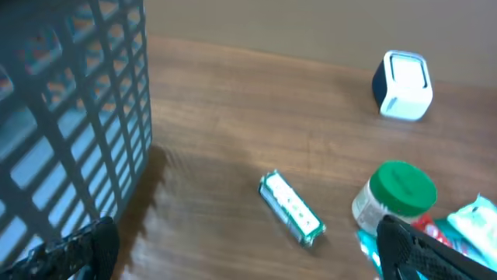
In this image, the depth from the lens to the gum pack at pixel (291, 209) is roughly 312mm.
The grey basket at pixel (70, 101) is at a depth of 152mm.
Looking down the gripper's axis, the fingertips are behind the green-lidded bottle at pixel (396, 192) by 151mm.
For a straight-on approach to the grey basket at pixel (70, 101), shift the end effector 109mm left and 26mm up.
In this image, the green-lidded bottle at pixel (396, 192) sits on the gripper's right.
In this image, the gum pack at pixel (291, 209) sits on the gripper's right.
